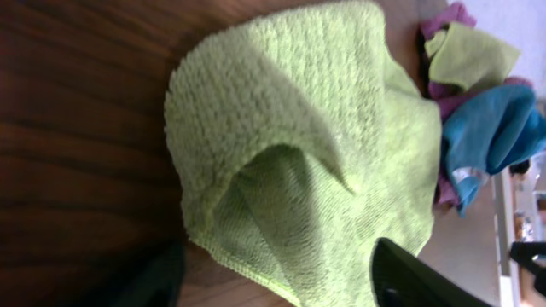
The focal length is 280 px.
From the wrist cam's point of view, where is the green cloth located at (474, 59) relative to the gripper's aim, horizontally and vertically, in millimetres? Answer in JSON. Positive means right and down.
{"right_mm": 230, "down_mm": -32}

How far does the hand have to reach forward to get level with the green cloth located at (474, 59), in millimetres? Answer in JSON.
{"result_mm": 261}

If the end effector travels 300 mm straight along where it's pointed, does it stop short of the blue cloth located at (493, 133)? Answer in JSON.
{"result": false}

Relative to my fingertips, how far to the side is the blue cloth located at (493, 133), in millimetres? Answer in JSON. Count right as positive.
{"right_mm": 258}

